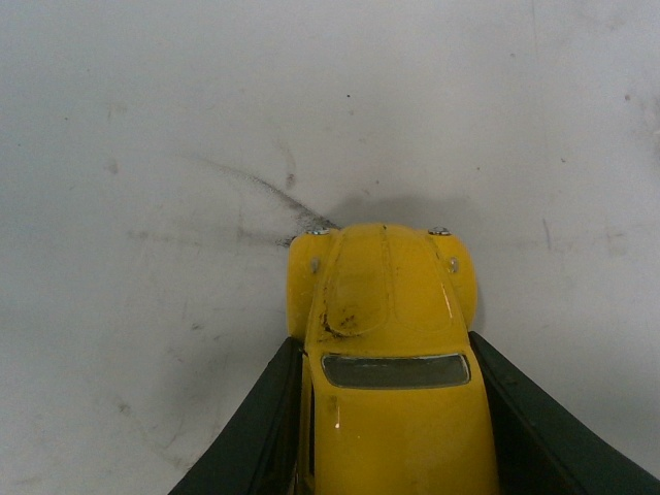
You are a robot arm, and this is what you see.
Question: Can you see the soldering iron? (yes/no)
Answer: No

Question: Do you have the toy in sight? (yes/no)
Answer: Yes

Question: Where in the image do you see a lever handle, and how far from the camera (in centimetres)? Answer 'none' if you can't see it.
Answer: none

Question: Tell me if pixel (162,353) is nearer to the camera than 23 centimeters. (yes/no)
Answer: Yes

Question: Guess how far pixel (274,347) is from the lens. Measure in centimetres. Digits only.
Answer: 10.9

